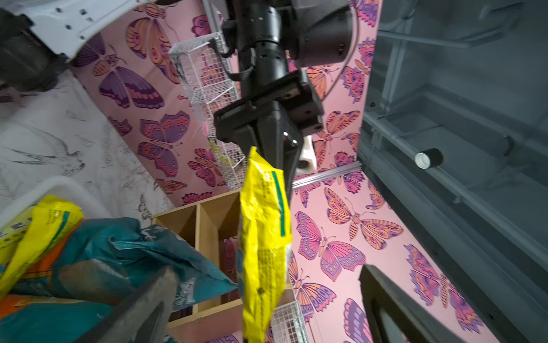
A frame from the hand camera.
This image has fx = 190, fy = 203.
Q1. my fingertips and the yellow fertilizer bag seen at <265, 229>, less than 5 centimeters apart? Write 1 for yes and 0 for no.
A1. 1

Q2. How far left or right should I steer the arm to line up with the yellow packet seen at <56, 215>? Measure in cm. Answer in a sentence.
A2. In the left-right direction, the yellow packet seen at <56, 215> is displaced from the claw by 23.5 centimeters left.

Q3. Question for the scene: gripper goes 20 centimeters ahead in its facing direction — is the yellow packet seen at <56, 215> still beyond it? Write 1 for yes and 0 for no.
A3. 0

